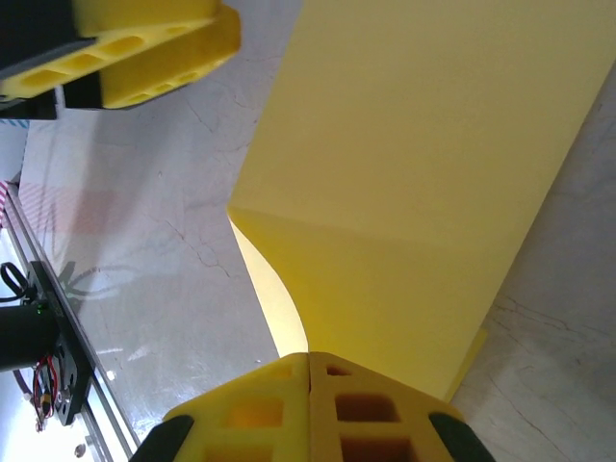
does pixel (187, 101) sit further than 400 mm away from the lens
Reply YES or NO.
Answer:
NO
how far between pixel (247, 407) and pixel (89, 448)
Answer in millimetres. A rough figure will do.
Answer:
335
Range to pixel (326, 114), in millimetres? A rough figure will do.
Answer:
151
